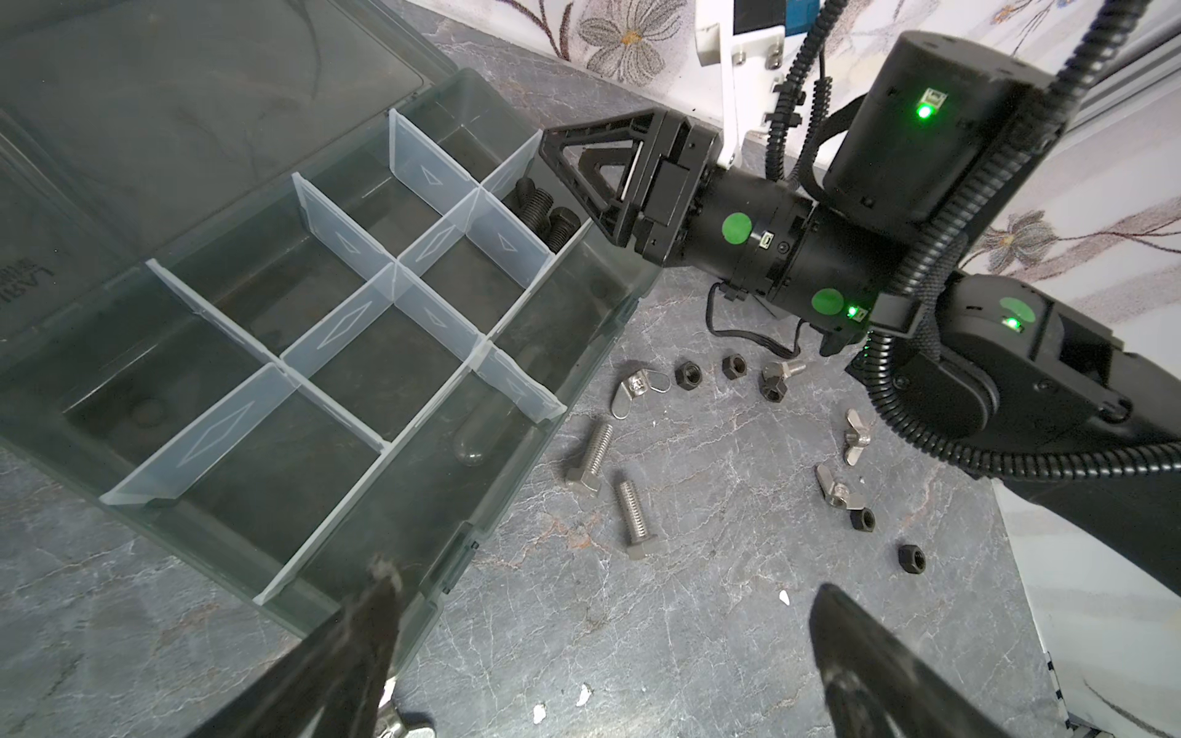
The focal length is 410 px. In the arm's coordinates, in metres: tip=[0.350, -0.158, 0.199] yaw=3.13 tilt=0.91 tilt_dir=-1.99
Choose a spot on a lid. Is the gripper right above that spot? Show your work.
Lid: pixel (191, 96)
Going straight down, the gripper lands at: (472, 556)
Offset right in the picture ~ -0.185 m
Offset up in the picture ~ 0.246 m
Picture right, in the arm's axes = (cos(yaw), sin(yaw)) = (cos(3.13), sin(3.13)) = (-1.000, 0.012)
Picture up, in the arm's axes = (-sin(yaw), cos(yaw)) = (-0.012, -1.000)
Move = offset right * picture right + offset up * picture up = -0.185 * (-1.000, 0.012) + 0.246 * (-0.012, -1.000) = (0.182, -0.248) m
Goal = tip + move = (0.350, -0.158) + (0.182, -0.248) = (0.532, -0.406) m
Distance to move = sqrt(0.182**2 + (-0.248)**2) = 0.308 m
Lined up (within 0.02 m)? 0.308 >= 0.02, so no
